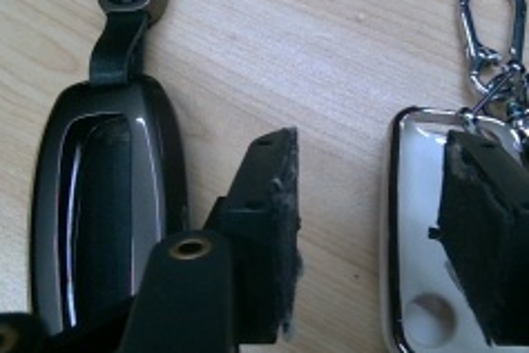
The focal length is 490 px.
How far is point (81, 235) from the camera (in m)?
0.12
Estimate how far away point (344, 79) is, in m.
0.15
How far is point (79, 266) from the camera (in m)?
0.12
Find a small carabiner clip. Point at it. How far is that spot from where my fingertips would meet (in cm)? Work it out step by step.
Where the fingertips would meet: at (370, 182), depth ≈ 11.2 cm
Small carabiner clip: at (485, 59), depth ≈ 14.5 cm
Forward = object depth − fingertip depth = 14.5 − 11.2 = 3.3 cm
Right of the fingertips ≈ 3.7 cm
Down from the fingertips ≈ -3.5 cm
Distance = √(forward² + right² + down²) = √(3.3² + 3.7² + (-3.5)²) = 6.1 cm
